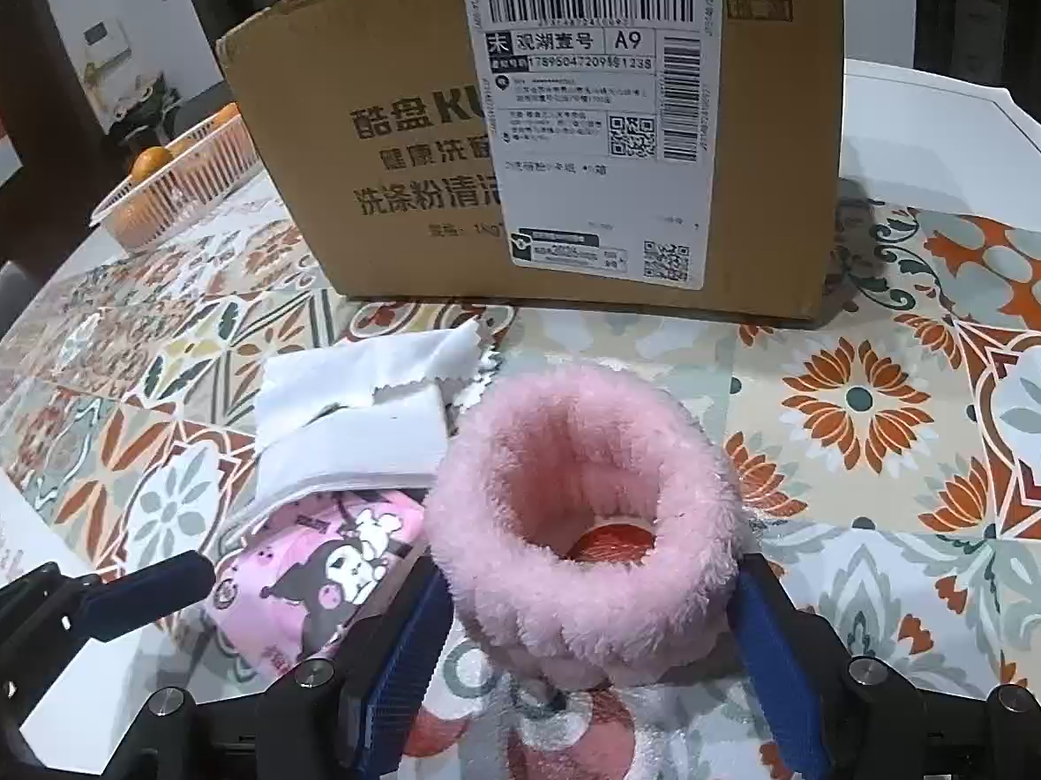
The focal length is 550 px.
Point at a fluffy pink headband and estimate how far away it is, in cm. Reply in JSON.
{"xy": [557, 452], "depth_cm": 13.1}
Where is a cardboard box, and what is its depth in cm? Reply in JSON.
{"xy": [356, 90], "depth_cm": 15.2}
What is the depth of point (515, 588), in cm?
9.8
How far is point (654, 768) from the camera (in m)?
0.113
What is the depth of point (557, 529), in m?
0.146
